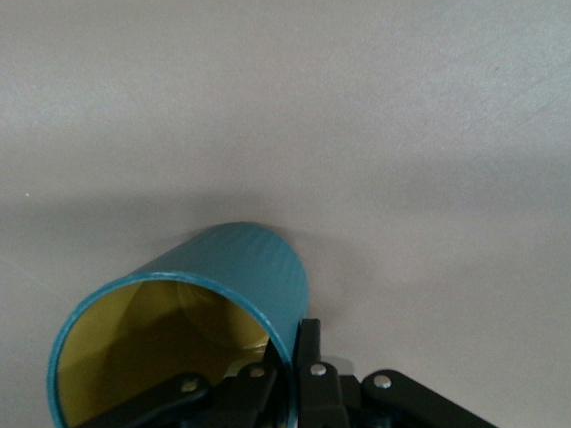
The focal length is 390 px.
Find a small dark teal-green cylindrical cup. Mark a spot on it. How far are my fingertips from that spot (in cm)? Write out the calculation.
Where the fingertips would meet: at (297, 339), depth ≈ 16.4 cm
Small dark teal-green cylindrical cup: at (201, 309), depth ≈ 20.9 cm
Ahead = object depth - fingertip depth = 20.9 - 16.4 = 4.5 cm
Right of the fingertips ≈ -5.5 cm
Down from the fingertips ≈ 0.0 cm
Straight-line distance = √(ahead² + right² + down²) = √(4.5² + (-5.5)² + 0.0²) = 7.1 cm
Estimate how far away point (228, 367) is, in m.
0.197
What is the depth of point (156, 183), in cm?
20.9
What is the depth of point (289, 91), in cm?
20.3
